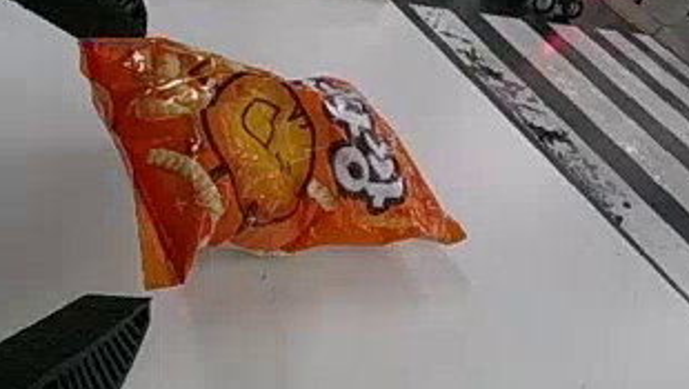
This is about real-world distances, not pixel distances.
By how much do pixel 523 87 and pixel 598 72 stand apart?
128.2 cm

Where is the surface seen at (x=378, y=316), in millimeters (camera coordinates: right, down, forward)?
(21, 76, 307)

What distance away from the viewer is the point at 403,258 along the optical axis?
35.0cm

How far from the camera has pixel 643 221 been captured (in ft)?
7.513

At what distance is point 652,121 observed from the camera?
3351 millimetres

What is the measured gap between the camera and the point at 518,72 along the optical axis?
9.409ft

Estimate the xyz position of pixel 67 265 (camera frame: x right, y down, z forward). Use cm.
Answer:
(-14.2, 3.6, 24.3)

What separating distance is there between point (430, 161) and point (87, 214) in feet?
0.941

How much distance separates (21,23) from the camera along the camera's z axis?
0.334m

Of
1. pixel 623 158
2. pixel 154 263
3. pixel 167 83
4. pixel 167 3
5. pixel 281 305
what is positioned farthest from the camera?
pixel 623 158

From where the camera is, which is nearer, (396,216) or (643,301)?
(396,216)

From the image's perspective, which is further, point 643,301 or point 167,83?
point 643,301

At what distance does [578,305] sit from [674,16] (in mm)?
6574

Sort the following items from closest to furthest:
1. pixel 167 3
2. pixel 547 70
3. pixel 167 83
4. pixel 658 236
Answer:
pixel 167 83 < pixel 167 3 < pixel 658 236 < pixel 547 70

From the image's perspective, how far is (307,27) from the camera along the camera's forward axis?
506 millimetres

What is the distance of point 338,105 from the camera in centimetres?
28.2

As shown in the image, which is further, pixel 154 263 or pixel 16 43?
pixel 16 43

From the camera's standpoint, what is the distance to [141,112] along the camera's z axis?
0.222 meters

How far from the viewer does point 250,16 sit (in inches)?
18.57

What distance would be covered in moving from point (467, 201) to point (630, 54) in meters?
4.838

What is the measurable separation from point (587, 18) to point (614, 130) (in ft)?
7.390

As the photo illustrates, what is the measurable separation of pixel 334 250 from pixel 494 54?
9.362 feet

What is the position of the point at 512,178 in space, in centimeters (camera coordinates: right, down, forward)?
(16.5, -1.6, 48.2)
